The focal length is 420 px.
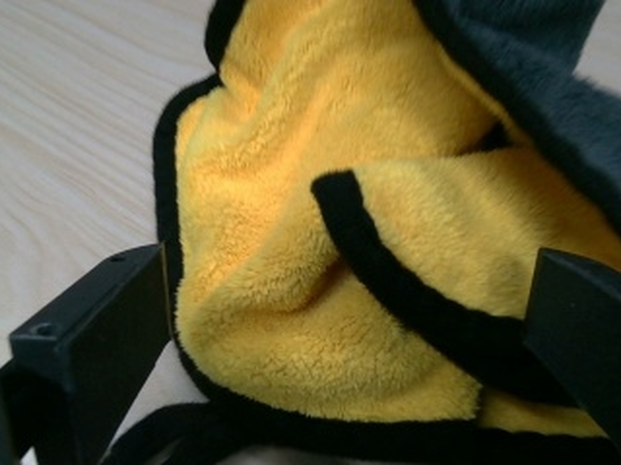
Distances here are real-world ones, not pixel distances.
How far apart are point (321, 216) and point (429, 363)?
0.154 ft

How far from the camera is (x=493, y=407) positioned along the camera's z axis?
0.321 ft

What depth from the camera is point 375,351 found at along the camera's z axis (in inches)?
4.15

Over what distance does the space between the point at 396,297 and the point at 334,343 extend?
20 millimetres

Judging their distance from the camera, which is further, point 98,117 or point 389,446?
point 98,117

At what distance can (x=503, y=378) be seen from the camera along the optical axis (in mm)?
89

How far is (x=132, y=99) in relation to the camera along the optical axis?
0.20 m

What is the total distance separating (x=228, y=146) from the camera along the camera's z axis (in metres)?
0.14

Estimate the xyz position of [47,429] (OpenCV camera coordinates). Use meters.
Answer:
(-0.039, 0.029, 0.061)

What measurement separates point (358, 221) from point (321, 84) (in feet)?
0.16

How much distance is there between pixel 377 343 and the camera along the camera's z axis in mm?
106

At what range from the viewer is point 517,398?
0.09 meters

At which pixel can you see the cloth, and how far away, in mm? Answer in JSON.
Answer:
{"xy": [321, 204], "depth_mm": 94}

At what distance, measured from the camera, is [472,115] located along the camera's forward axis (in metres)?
0.11

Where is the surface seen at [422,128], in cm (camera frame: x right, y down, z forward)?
(3.1, -2.9, 11.7)

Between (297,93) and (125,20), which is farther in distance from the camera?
(125,20)

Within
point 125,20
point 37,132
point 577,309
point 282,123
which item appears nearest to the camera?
point 577,309

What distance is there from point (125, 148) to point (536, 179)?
156mm
